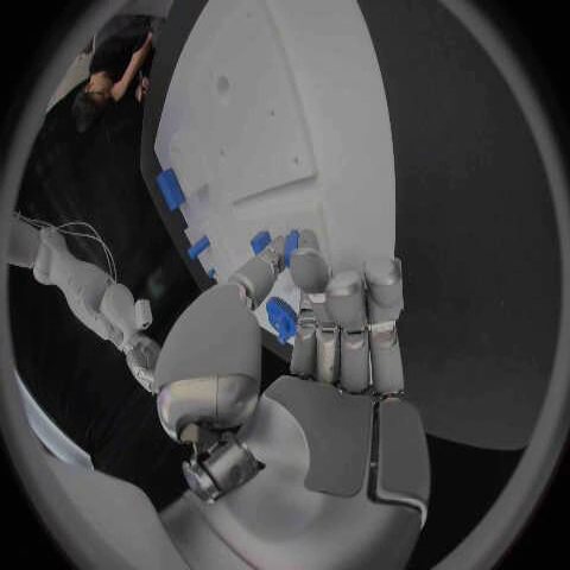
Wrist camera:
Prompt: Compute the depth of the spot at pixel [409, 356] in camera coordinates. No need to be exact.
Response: About 142 millimetres from the camera.

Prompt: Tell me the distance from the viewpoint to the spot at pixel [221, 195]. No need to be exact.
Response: I'd say 179 millimetres.

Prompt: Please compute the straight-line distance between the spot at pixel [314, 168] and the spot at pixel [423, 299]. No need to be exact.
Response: The distance is about 117 millimetres.

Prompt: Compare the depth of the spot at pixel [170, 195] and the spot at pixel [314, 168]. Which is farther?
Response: The spot at pixel [170, 195] lies farther out.

